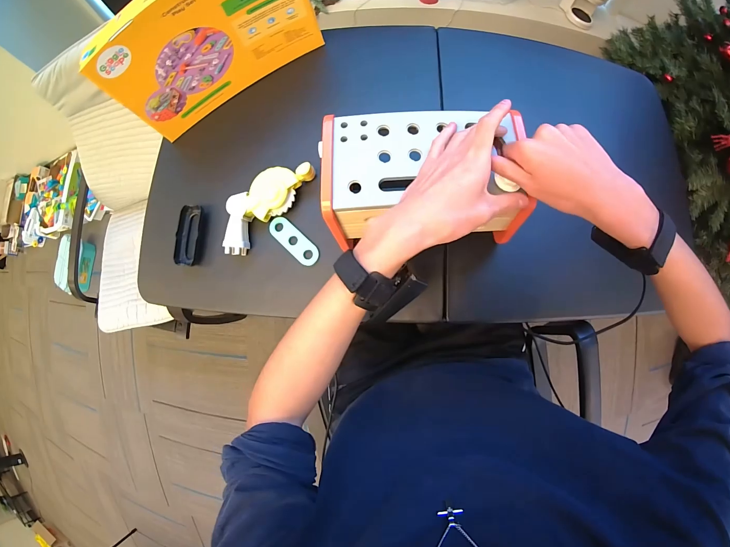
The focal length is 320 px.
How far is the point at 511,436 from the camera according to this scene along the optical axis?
1.027 ft

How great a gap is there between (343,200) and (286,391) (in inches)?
8.28

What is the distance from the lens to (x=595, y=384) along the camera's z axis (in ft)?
1.39

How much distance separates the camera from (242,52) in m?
0.47

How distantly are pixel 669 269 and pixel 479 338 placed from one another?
402 mm

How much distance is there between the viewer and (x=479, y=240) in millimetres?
478

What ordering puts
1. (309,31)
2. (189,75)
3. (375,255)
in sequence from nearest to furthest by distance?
(375,255) → (189,75) → (309,31)

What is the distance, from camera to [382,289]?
289 millimetres

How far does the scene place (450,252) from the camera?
48.5 centimetres

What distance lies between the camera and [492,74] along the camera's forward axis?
494 mm

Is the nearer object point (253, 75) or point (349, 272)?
point (349, 272)

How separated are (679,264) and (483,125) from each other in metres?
0.24

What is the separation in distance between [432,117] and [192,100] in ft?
1.57

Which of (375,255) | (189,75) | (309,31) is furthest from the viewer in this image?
(309,31)

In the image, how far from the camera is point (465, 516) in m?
0.22

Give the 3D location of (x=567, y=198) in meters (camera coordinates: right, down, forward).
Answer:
(0.176, -0.065, 0.236)

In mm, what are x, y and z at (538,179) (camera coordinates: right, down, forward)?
(159, -87, 256)

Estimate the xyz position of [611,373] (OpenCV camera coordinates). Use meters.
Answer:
(1.083, 0.466, 1.071)

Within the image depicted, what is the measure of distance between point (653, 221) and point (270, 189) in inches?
20.03

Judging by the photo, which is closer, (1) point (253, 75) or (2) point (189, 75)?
(2) point (189, 75)

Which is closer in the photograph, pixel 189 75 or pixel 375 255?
pixel 375 255

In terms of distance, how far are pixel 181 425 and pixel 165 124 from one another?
1333 mm

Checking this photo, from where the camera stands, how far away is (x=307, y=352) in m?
0.29
